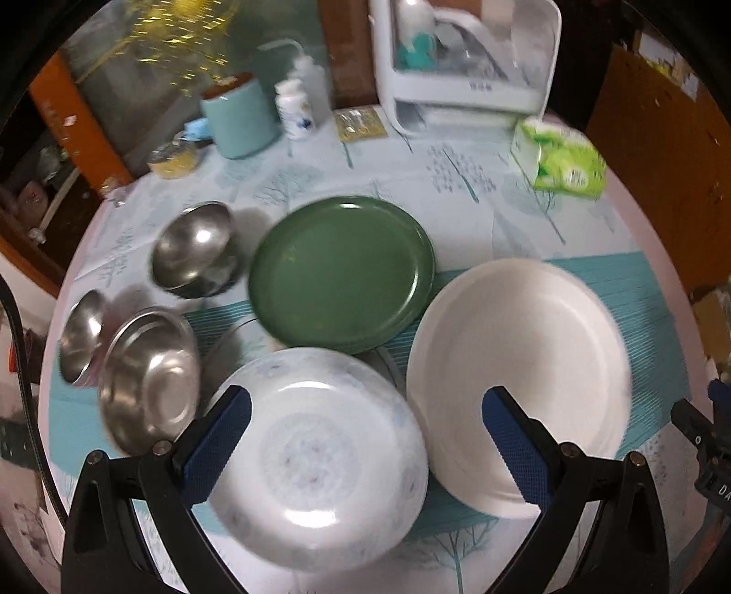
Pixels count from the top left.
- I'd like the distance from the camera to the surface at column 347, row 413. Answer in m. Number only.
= 0.216
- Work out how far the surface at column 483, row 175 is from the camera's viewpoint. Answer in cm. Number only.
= 31.8
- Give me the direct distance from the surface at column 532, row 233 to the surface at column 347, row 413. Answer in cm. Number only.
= 27.4
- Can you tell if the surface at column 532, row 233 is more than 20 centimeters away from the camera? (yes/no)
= yes
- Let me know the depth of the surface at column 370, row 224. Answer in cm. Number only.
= 27.9
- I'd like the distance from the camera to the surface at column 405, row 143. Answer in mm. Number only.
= 356
